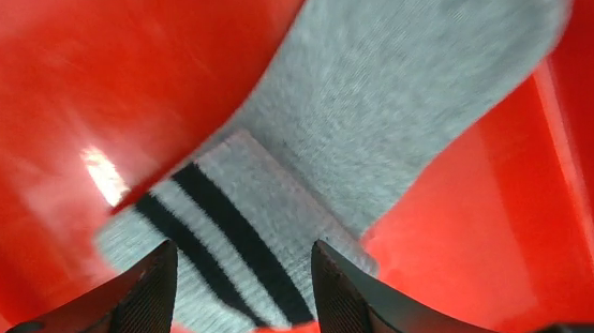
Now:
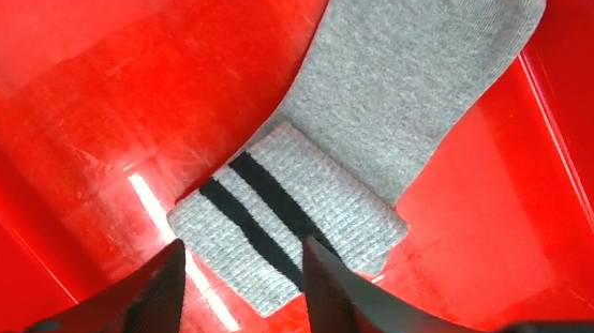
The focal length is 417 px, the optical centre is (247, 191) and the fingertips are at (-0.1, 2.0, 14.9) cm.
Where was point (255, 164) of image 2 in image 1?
[204, 178]
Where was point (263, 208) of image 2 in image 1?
[212, 231]
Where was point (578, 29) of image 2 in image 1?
out of view
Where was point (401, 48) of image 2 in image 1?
[391, 56]
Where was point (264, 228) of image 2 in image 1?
[212, 255]
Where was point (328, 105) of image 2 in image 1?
[297, 116]
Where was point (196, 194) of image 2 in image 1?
[130, 211]
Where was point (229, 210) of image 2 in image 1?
[171, 232]
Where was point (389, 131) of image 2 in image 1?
[365, 153]
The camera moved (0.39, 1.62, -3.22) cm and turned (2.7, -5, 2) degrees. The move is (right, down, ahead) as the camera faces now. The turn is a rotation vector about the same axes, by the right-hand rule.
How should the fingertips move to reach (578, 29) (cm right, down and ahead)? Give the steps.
Match in image 1: out of view, so can't triangulate
Estimated depth ~ 16.0 cm
Right of the camera ~ 12.9 cm
Down from the camera ~ -6.3 cm
Offset = (right, down, depth) - fingertips = (12.9, -6.3, 16.0) - (-0.1, 2.0, 14.9) = (13.0, -8.3, 1.1) cm
Between the fingers? no
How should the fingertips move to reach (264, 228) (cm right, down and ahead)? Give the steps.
Match in image 1: (212, 255)
Lens distortion: small
With the camera's turn undone = (212, 255) rotated by (-2.7, 5, -2) degrees = (251, 276)
Parallax in y = 276 - 228 = 48 px
Pixels from centre = 276 - 191 = 85 px
Depth = (focal length * move down - pixels from centre * move ahead) / parallax = (417 * 1.62 - 85 * (-3.22)) / 48 = (675.54 - (-273.7)) / 48 = 949.24 / 48 = 19.8 cm
Right of the camera = (x - centre x) * depth / focal length = (264 - 247) * 19.8 / 417 = 0.8 cm
Down from the camera = (y - centre y) * depth / focal length = (228 - 191) * 19.8 / 417 = 1.8 cm
Offset = (right, down, depth) - fingertips = (0.8, 1.8, 19.8) - (-0.1, 2.0, 14.9) = (0.9, -0.2, 4.9) cm
Between the fingers? no
